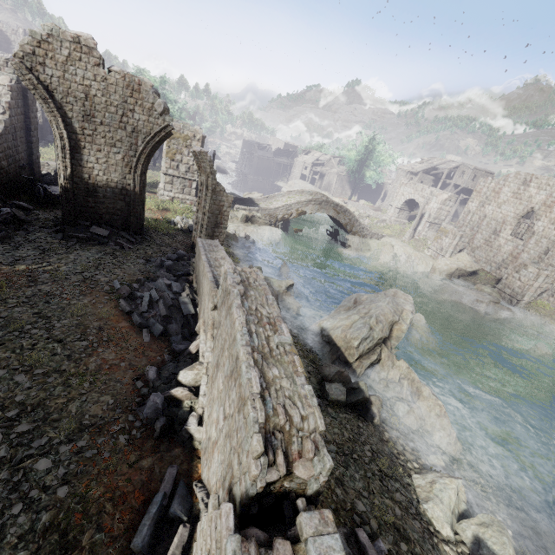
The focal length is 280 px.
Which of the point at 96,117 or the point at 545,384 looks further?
the point at 545,384

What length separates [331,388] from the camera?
28.5 feet

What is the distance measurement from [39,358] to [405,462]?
9.49m

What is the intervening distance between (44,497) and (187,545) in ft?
7.30

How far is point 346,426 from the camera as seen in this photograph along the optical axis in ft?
25.6

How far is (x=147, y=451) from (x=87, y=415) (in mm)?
1406

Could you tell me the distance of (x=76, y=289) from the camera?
29.2ft

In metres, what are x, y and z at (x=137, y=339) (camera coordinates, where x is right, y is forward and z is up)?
(-3.86, 7.64, -1.71)

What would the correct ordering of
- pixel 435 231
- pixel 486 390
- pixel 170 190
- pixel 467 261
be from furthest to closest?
pixel 435 231 > pixel 467 261 > pixel 170 190 > pixel 486 390

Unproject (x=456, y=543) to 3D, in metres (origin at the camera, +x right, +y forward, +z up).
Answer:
(3.81, 5.91, -5.66)

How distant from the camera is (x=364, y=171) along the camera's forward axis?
5516cm

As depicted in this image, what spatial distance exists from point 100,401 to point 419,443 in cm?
929

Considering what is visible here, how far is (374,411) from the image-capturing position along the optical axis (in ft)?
28.9

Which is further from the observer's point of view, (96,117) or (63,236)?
(63,236)

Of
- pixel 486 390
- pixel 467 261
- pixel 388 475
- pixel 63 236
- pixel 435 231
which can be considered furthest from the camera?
pixel 435 231

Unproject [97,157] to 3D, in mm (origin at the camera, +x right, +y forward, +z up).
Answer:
(-7827, 12070, 5224)

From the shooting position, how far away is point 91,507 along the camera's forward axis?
13.2 feet

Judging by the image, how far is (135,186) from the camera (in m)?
13.0

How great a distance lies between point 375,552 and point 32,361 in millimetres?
7352

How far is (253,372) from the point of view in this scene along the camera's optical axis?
347 cm

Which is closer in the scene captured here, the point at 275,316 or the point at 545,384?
the point at 275,316

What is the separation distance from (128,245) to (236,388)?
11656 mm

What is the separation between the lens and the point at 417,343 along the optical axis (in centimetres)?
1700
